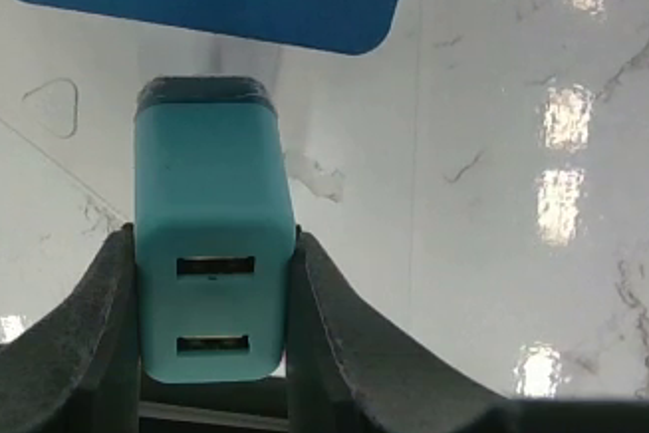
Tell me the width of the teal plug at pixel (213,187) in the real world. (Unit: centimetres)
2.5 cm
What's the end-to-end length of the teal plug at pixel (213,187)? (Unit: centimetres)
5.6 cm
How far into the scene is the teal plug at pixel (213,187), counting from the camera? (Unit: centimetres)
12.7 cm
